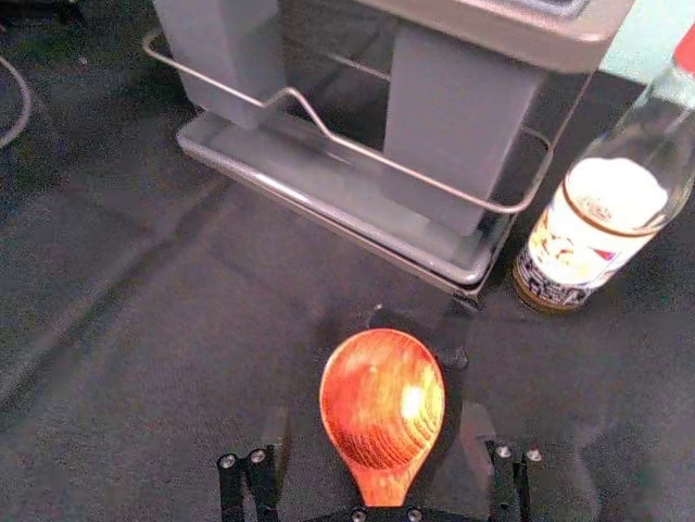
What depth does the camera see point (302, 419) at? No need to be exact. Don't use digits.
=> Two hundred twenty-eight millimetres.
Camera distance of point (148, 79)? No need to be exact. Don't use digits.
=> Three hundred fifty-five millimetres.
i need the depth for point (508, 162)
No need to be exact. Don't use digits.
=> Two hundred one millimetres.
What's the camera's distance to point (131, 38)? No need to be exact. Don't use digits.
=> Three hundred eighty-five millimetres.
